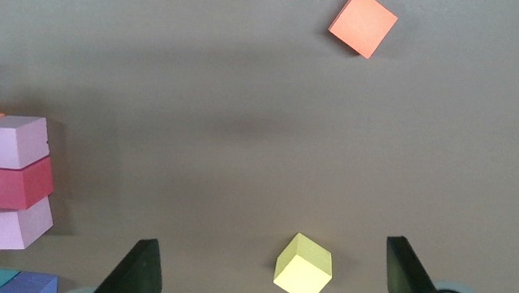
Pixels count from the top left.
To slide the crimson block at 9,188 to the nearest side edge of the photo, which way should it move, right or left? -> left
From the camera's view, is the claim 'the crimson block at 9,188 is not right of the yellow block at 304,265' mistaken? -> no
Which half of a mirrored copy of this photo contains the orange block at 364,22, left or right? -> left
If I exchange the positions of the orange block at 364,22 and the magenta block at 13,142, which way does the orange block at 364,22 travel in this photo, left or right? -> left
